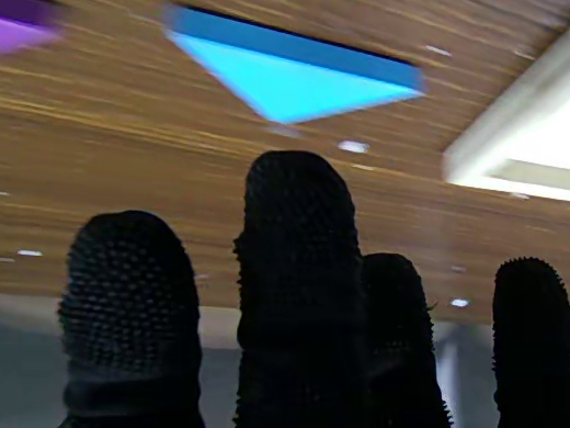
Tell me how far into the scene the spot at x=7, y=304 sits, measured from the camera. I'd estimate 0.421 metres.
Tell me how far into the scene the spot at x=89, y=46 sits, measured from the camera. I'd estimate 0.174 metres.
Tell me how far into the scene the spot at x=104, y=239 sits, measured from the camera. I'd estimate 0.101 metres.
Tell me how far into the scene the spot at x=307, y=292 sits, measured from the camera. I'd estimate 0.093 metres.
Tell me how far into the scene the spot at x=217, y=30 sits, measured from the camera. I'd estimate 0.160 metres.
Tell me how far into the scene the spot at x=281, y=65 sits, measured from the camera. I'd estimate 0.165 metres.
